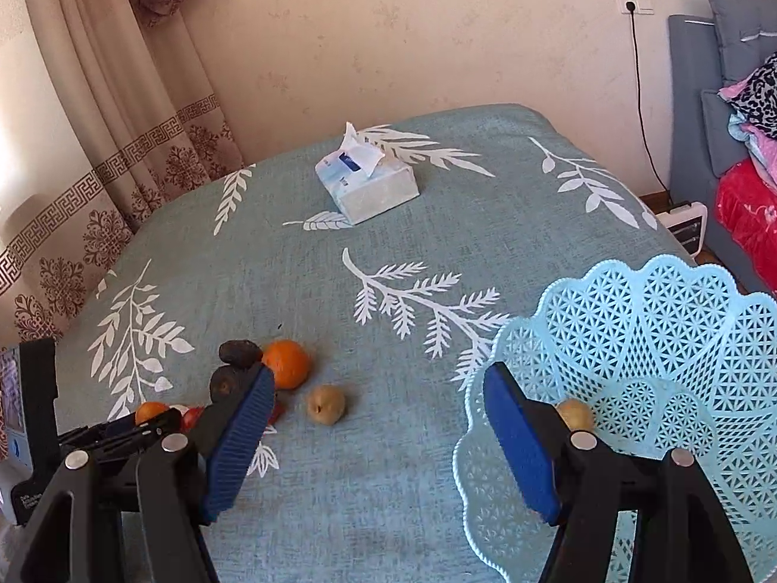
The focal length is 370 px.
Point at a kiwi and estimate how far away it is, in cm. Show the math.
Pixel: (326, 404)
Opposite edges: (305, 405), (347, 405)
Size in the image = 347 - 305 = 42 px
Real size ~ 2.9 cm
Distance = focal length * real size / size in the image = 370 * 2.9 / 42 = 25.5 cm
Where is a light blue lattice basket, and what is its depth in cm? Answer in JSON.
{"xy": [677, 337], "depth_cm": 17.8}
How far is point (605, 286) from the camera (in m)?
0.204
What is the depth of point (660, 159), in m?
1.167
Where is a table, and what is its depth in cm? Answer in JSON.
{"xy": [380, 528], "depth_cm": 18.0}
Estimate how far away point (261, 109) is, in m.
1.126
